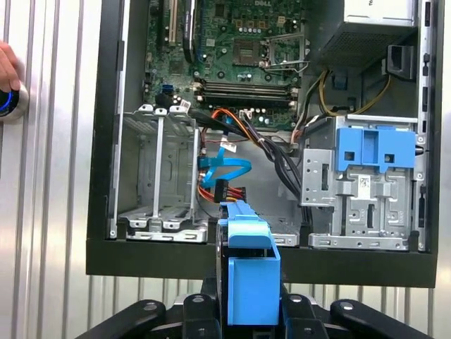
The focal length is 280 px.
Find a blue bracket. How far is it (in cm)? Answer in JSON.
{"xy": [382, 147], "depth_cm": 28.8}
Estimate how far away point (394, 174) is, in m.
0.297
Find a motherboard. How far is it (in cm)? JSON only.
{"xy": [220, 53], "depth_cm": 44.3}
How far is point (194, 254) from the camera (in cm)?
27.8
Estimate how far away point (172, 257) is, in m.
0.277
